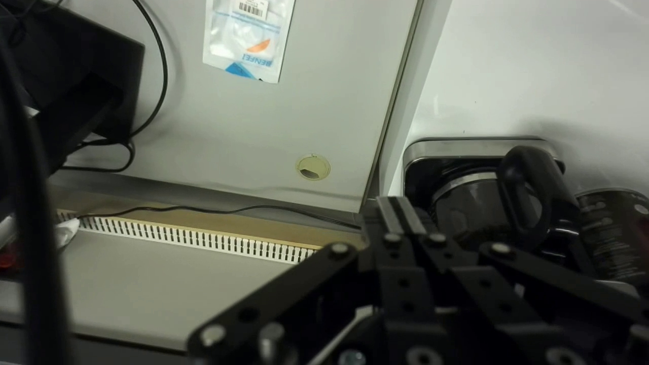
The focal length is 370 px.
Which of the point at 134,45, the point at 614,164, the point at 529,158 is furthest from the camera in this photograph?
the point at 134,45

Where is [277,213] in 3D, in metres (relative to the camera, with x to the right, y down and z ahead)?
(-0.112, 0.067, 0.854)

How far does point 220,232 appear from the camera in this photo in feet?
2.450

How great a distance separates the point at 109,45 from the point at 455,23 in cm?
56.4

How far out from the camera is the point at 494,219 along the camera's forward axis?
43.6cm

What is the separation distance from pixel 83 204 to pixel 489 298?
2.852 ft

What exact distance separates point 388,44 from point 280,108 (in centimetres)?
22.6

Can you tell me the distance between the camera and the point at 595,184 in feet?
1.845

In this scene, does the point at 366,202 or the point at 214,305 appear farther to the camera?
the point at 366,202

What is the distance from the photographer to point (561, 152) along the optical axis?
531 millimetres

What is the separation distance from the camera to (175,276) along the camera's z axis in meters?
0.738

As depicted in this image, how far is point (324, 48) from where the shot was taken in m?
0.616

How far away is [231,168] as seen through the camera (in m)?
0.820

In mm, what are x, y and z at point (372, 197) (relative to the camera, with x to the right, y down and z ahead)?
(104, 30, 835)

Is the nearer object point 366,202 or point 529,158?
point 529,158

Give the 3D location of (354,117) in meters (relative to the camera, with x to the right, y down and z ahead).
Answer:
(0.053, -0.125, 0.698)

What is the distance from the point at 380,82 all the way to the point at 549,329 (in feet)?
1.990

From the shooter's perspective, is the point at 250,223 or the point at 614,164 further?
the point at 250,223

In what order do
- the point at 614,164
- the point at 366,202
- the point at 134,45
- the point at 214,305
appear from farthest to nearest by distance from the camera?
1. the point at 366,202
2. the point at 214,305
3. the point at 134,45
4. the point at 614,164

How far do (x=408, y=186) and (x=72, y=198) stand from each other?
693mm

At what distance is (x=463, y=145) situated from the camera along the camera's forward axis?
51.5 centimetres

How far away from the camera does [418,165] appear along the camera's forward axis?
1.697 ft
